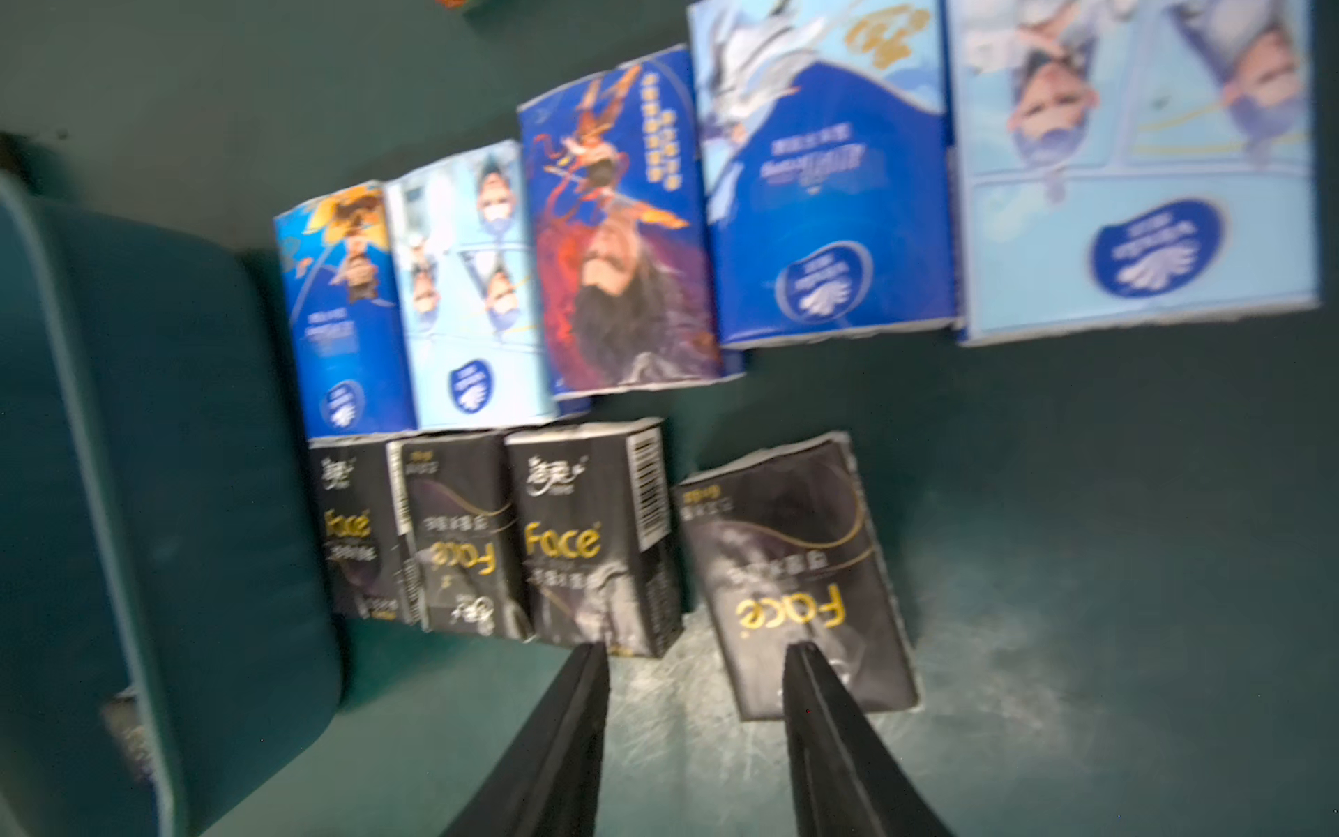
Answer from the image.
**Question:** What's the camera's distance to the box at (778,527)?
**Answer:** 11.6 cm

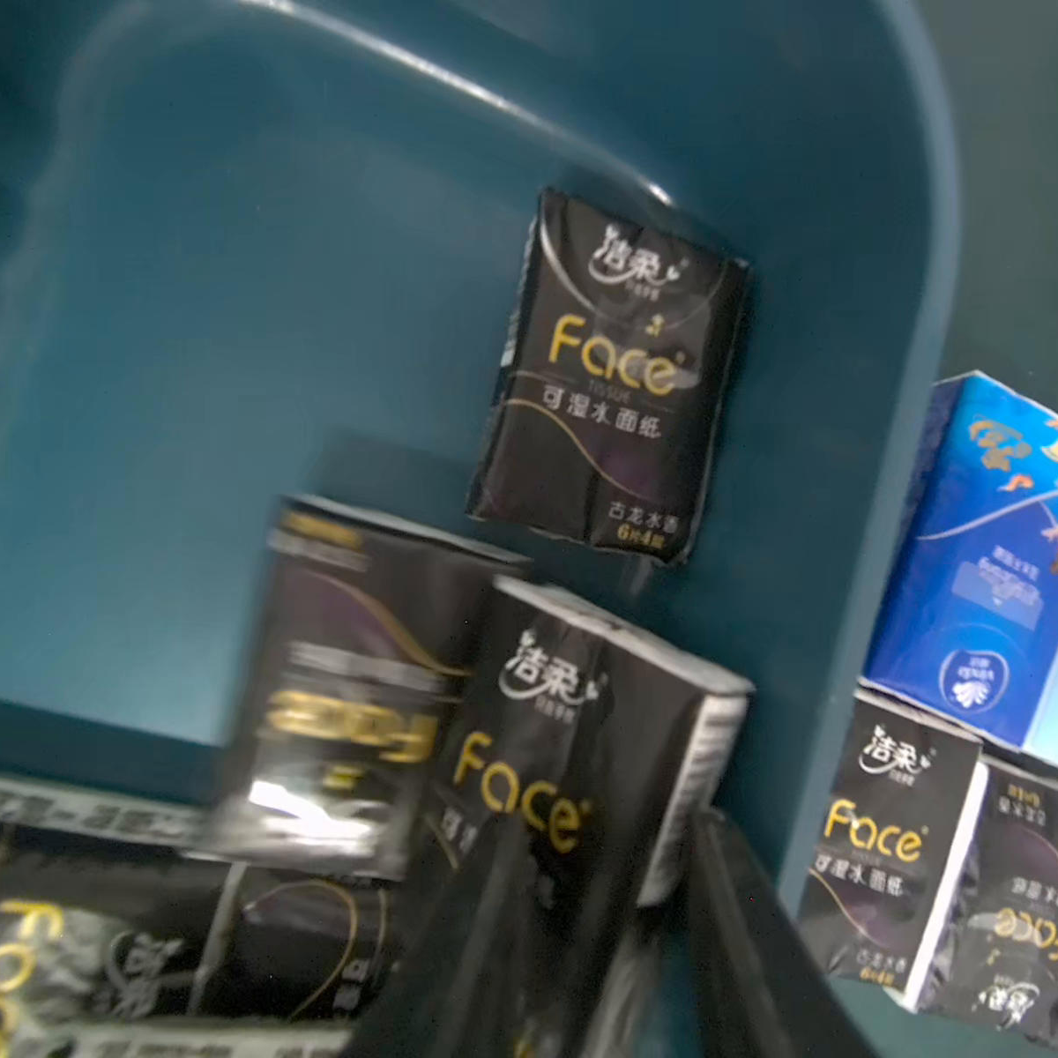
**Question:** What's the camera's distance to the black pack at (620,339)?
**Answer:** 12.6 cm

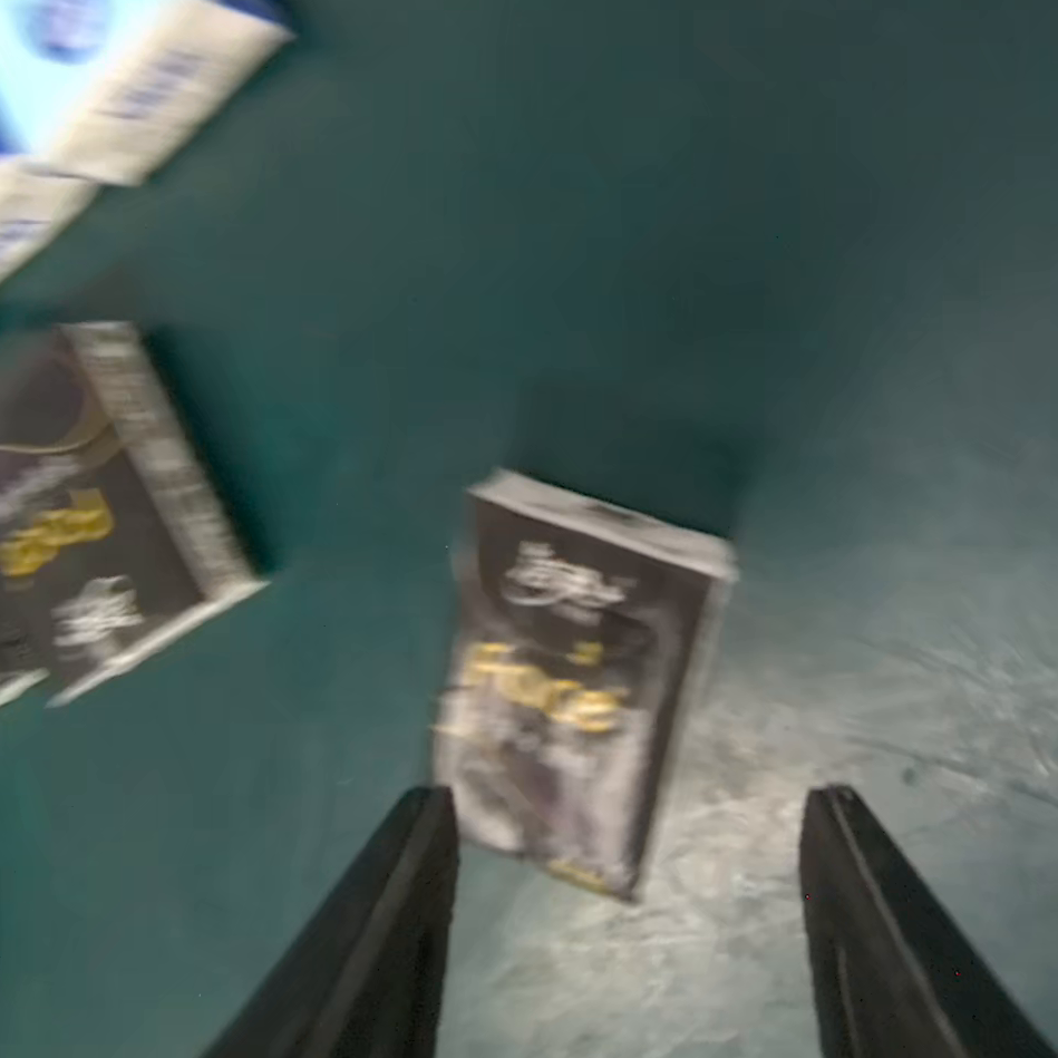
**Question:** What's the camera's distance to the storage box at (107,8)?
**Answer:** 13.7 cm

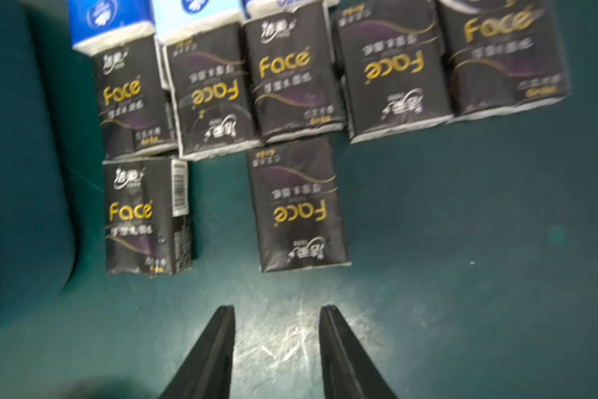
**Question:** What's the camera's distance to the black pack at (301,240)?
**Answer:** 13.2 cm

